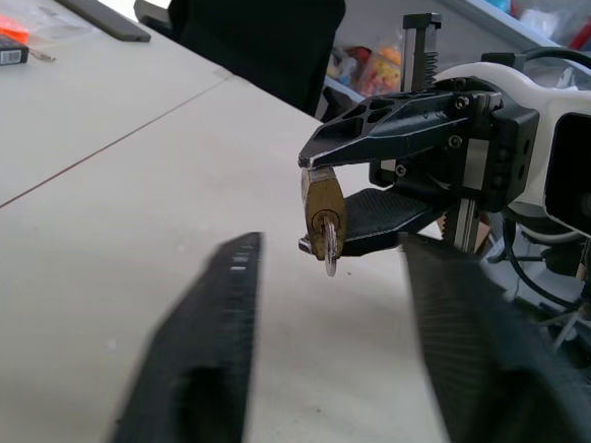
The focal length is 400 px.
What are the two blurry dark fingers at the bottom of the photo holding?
Nothing, they are empty.
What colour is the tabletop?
The tabletop is white.
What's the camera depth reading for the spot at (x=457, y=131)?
About 6 inches
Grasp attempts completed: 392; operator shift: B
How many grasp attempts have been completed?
392 grasp attempts have been completed.
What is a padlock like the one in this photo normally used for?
It is used to lock things such as doors, gates or boxes so they can't be opened without the key.
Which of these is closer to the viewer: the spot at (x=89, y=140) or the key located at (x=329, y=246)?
The key located at (x=329, y=246)
